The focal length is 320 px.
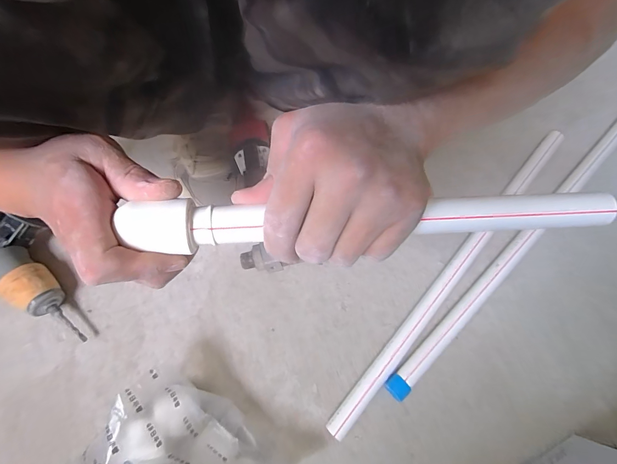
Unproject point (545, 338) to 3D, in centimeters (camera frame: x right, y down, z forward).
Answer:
(32.5, 14.6, 43.2)

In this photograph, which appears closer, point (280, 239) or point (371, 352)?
point (280, 239)

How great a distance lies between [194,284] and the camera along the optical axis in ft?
1.51

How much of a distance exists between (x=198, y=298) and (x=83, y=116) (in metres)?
0.30

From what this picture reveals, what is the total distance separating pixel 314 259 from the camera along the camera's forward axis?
185 millimetres

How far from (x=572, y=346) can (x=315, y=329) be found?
13.77 inches

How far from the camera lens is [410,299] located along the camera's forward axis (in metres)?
0.45

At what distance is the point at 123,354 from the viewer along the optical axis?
1.406 feet

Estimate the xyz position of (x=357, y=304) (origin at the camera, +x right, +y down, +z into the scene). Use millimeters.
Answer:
(69, 103, 451)

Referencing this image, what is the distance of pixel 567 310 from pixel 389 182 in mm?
446

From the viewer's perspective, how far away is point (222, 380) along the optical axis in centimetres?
41.5

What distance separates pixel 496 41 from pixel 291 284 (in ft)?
1.25

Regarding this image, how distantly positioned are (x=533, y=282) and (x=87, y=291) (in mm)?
654

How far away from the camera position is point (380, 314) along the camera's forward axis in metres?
0.44

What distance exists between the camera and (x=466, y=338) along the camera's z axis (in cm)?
43.6

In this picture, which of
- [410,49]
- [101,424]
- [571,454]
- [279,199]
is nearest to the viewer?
[410,49]

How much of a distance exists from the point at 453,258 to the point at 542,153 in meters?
0.28

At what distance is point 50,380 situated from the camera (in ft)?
1.37

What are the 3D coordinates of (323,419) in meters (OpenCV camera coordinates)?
(0.018, 0.237, 0.400)

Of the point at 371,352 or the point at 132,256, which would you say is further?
the point at 371,352

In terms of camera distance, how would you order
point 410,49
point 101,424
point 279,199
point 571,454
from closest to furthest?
point 410,49
point 279,199
point 571,454
point 101,424

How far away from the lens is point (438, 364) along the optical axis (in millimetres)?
420
